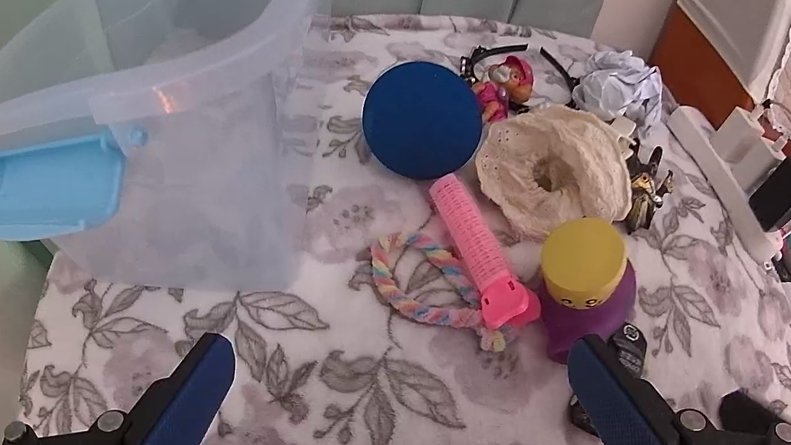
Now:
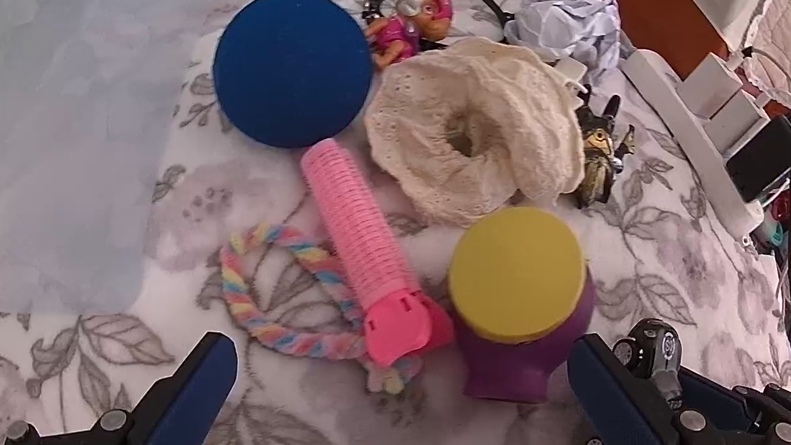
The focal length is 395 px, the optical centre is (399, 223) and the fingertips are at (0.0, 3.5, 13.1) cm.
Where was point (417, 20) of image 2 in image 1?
[507, 85]
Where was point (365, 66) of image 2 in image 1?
[478, 124]
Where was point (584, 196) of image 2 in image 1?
[632, 224]
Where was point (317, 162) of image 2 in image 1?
[443, 191]
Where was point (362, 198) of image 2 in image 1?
[477, 216]
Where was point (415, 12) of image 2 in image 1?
[506, 79]
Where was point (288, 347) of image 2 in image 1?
[423, 317]
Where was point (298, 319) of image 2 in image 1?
[429, 299]
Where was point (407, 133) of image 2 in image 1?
[506, 173]
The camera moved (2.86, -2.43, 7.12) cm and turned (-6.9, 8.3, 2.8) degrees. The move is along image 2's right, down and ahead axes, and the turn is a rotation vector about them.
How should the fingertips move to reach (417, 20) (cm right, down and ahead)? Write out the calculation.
Match in image 1: (507, 85)
Lens distortion: too large to triangulate
Estimated depth ≈ 24.0 cm
Right of the camera ≈ 1.3 cm
Down from the camera ≈ -13.7 cm
Offset = (right, down, depth) − fingertips = (1.3, -13.7, 24.0) − (0.0, 3.5, 13.1) = (1.3, -17.2, 10.9) cm
Between the fingers? no
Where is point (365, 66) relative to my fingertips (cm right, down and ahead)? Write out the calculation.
Match in image 1: (478, 124)
Lens distortion: too large to triangulate
Estimated depth ≈ 18.3 cm
Right of the camera ≈ -1.7 cm
Down from the camera ≈ -7.7 cm
Offset = (right, down, depth) − fingertips = (-1.7, -7.7, 18.3) − (0.0, 3.5, 13.1) = (-1.7, -11.2, 5.2) cm
Between the fingers? no
